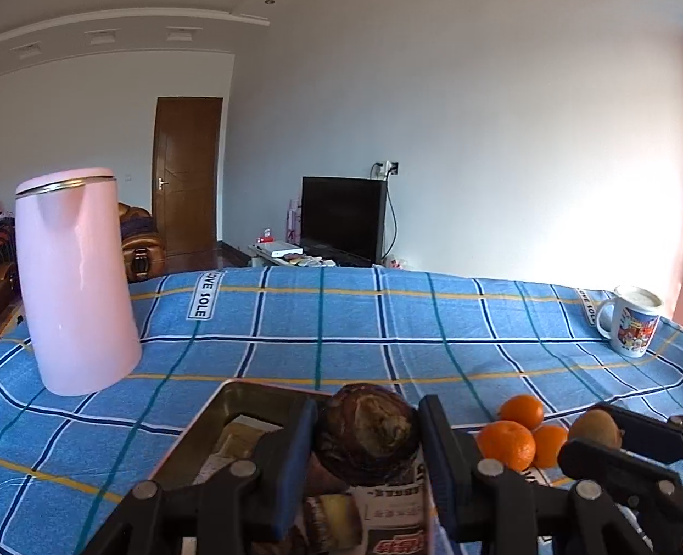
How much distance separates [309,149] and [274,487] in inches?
100.86

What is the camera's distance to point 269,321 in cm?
40.3

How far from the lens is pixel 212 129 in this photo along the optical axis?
3859mm

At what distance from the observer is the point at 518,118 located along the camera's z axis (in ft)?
3.78

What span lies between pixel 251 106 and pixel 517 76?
115.68 inches

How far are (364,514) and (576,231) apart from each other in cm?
127.0

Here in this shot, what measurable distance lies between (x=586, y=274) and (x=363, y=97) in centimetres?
160.8

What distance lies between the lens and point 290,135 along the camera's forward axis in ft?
8.62

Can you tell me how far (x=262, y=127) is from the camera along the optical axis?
120.30 inches

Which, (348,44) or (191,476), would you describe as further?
(348,44)

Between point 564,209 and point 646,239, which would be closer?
point 646,239

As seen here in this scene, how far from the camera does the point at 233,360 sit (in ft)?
1.12

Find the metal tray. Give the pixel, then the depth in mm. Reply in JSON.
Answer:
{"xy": [223, 411], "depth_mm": 226}

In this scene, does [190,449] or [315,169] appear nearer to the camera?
[190,449]

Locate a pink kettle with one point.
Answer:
(74, 285)

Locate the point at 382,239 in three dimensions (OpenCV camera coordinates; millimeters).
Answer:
(207, -196, 1711)

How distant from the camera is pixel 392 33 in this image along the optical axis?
1604 mm

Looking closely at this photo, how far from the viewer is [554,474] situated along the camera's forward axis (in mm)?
189

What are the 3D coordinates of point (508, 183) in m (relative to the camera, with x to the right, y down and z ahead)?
(0.686, -0.414, 1.252)

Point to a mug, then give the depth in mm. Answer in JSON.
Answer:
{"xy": [632, 320], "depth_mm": 366}
